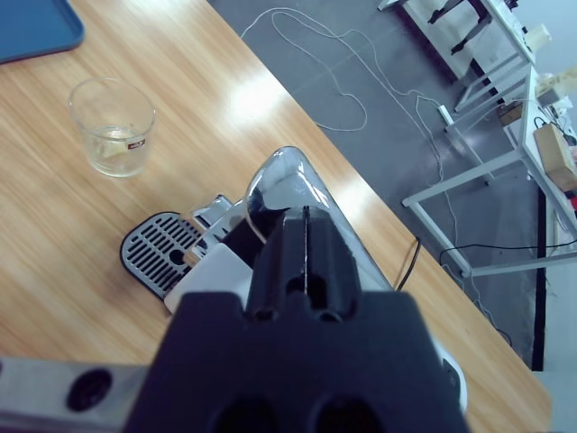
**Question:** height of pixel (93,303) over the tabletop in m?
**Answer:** 0.000

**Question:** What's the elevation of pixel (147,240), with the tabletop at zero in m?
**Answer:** 0.025

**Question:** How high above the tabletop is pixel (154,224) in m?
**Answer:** 0.026

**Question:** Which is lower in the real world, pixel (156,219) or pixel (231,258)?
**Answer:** pixel (156,219)

